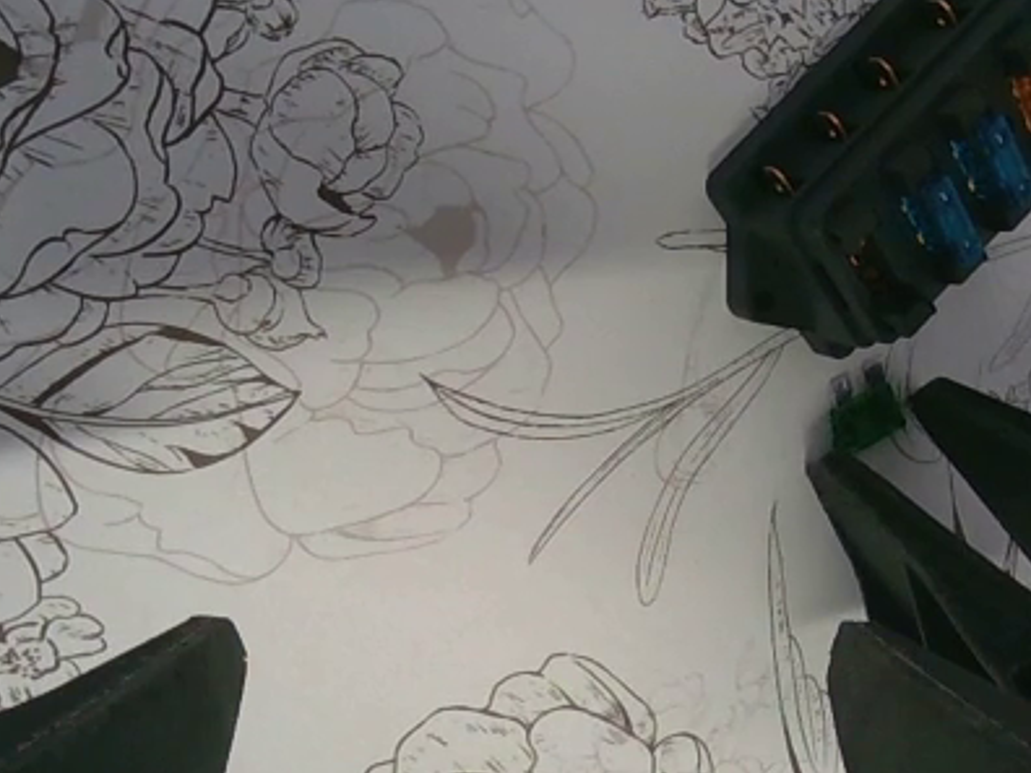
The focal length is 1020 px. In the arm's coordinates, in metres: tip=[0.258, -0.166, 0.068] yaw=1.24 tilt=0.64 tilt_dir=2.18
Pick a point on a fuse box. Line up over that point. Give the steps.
Fuse box: at (1024, 32)
Going straight down, the gripper lands at: (381, 498)
Offset right in the image: about 0.119 m
Offset up in the image: about 0.086 m
Image right, in the arm's axes = (cos(yaw), sin(yaw)) = (cos(1.24), sin(1.24)) = (0.325, 0.946)
Image up, in the arm's axes = (-sin(yaw), cos(yaw)) = (-0.946, 0.325)
Move = offset right * image right + offset up * image up = 0.119 * (0.325, 0.946) + 0.086 * (-0.946, 0.325) = (-0.043, 0.141) m
Goal = tip + move = (0.258, -0.166) + (-0.043, 0.141) = (0.215, -0.025) m
Length of the move = sqrt((-0.043)^2 + 0.141^2) = 0.147 m
Lined up before moving (within 0.02 m)? 0.147 >= 0.02, so no
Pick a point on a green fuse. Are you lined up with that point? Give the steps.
Green fuse: at (868, 415)
Going straight down, the gripper lands at: (381, 498)
Offset right in the image: about 0.120 m
Offset up in the image: about 0.004 m
Image right, in the arm's axes = (cos(yaw), sin(yaw)) = (cos(1.24), sin(1.24)) = (0.325, 0.946)
Image up, in the arm's axes = (-sin(yaw), cos(yaw)) = (-0.946, 0.325)
Move = offset right * image right + offset up * image up = 0.120 * (0.325, 0.946) + 0.004 * (-0.946, 0.325) = (0.035, 0.115) m
Goal = tip + move = (0.258, -0.166) + (0.035, 0.115) = (0.293, -0.051) m
Length of the move = sqrt(0.035^2 + 0.115^2) = 0.120 m
Lined up (within 0.02 m)? 0.120 >= 0.02, so no
